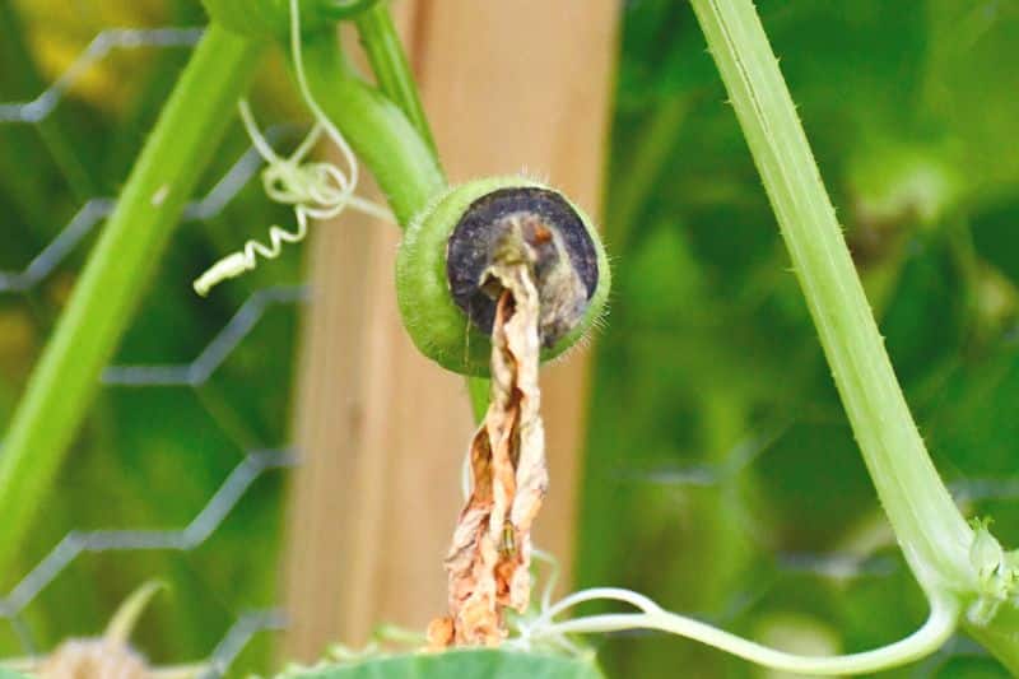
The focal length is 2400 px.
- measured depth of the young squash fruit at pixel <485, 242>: 0.305 m.
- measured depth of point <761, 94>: 0.340 m.
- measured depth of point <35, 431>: 0.418 m.
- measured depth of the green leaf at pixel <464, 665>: 0.285 m.
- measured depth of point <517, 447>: 0.304 m.
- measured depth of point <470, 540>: 0.306 m.
